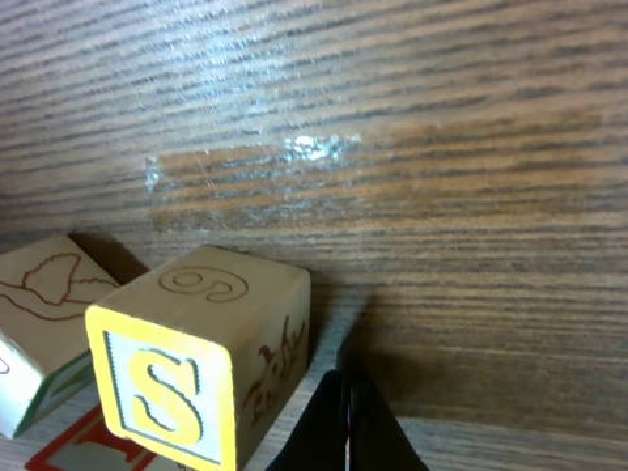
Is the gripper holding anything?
No, the dark gripper at the bottom edge isn't holding anything.
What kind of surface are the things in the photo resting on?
They are resting on a brown surface with a dark wood grain.
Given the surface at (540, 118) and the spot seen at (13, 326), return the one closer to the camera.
The surface at (540, 118).
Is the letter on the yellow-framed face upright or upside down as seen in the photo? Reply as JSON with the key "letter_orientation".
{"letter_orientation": "upright"}
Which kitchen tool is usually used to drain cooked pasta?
A colander
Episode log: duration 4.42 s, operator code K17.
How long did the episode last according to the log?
The episode lasted 4.42 s.
